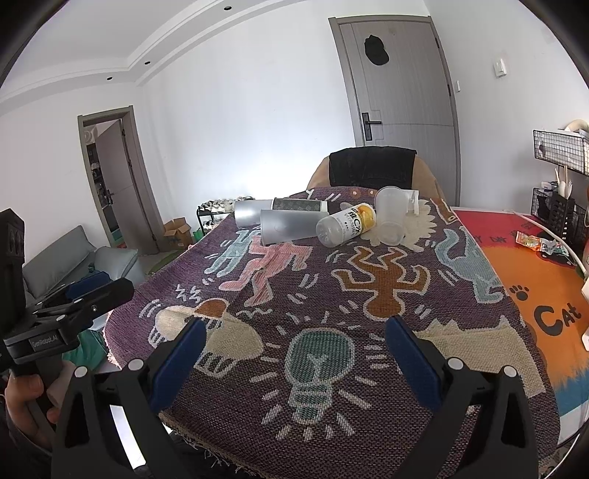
Prompt: Give me the signed offset of the dark-sleeved tumbler from the camera along each of the axes x right, y down, z forward, in centimetres.
Response: (1.4, -11.5, 54.3)

Prompt: Give the small bottle's coordinates in the camera frame, in centimetres, with axes x right, y down, z forward.
Response: (10.1, -5.5, 43.5)

